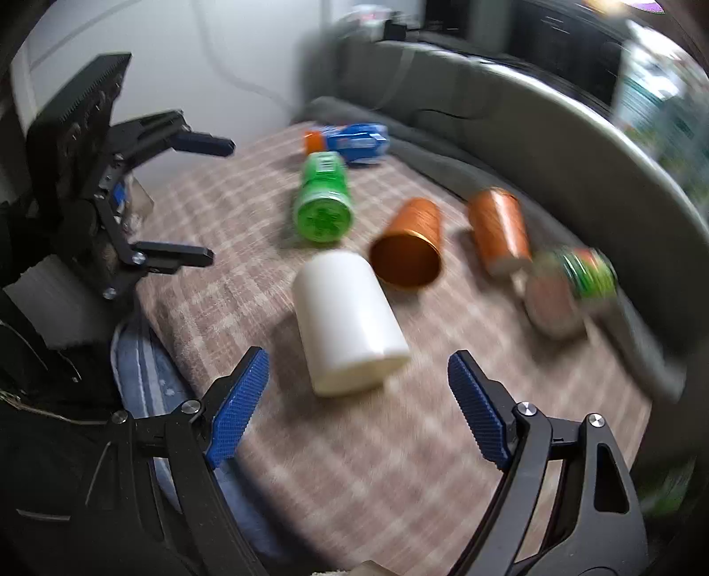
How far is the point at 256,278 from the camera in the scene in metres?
0.274

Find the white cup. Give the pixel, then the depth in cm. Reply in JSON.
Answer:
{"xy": [350, 321], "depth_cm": 17.0}

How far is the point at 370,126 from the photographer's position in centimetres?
36.1

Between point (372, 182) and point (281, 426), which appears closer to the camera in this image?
point (281, 426)

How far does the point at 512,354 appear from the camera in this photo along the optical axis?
0.756 feet

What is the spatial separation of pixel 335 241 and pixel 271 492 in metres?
0.262

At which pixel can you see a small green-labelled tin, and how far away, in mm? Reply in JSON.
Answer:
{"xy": [571, 283], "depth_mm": 188}

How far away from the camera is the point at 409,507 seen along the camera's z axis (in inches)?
5.97

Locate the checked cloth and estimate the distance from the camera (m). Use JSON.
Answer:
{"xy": [381, 460], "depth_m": 0.177}

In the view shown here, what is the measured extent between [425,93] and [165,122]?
1.211 feet

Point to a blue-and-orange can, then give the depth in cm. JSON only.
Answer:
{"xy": [350, 137], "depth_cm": 35.8}

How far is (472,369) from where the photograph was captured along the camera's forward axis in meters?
0.095

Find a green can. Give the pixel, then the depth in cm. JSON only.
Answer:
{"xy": [323, 199], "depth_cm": 26.0}

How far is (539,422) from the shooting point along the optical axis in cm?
6.1

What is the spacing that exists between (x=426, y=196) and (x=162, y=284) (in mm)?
366

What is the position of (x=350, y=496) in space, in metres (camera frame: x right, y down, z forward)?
(-0.004, 0.164, 0.158)

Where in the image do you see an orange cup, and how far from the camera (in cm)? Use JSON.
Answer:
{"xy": [409, 252], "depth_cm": 27.6}

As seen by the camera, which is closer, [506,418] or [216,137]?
[506,418]

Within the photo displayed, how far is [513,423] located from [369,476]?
154 mm

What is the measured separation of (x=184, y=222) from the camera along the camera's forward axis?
1.069ft

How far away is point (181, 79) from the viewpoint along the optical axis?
0.323 metres

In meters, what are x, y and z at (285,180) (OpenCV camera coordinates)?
(-0.105, -0.149, 0.378)

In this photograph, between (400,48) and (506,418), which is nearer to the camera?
(506,418)
